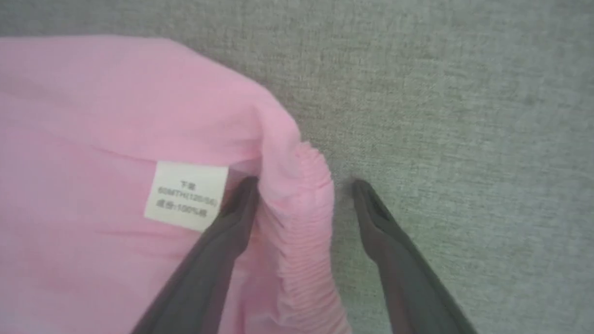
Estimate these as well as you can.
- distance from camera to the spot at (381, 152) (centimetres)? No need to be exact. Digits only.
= 10
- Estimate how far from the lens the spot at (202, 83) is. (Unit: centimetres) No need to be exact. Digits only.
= 10
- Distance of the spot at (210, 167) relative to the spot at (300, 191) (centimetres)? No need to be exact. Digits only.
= 4
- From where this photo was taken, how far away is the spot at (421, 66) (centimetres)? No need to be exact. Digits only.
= 9
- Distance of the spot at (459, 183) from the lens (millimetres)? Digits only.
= 95
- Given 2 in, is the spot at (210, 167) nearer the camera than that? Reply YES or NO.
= NO
